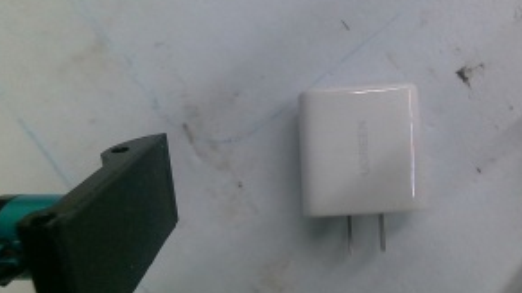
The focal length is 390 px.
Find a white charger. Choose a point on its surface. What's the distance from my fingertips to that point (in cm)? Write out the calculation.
Where the fingertips would meet: pixel (350, 171), depth ≈ 11.4 cm
White charger: pixel (357, 121), depth ≈ 14.6 cm
Ahead = object depth − fingertip depth = 14.6 − 11.4 = 3.2 cm
Right of the fingertips ≈ 0.5 cm
Down from the fingertips ≈ -1.7 cm
Total distance = √(ahead² + right² + down²) = √(3.2² + 0.5² + (-1.7)²) = 3.7 cm
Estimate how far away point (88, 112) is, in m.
0.178
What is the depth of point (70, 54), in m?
0.181
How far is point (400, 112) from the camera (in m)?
0.145
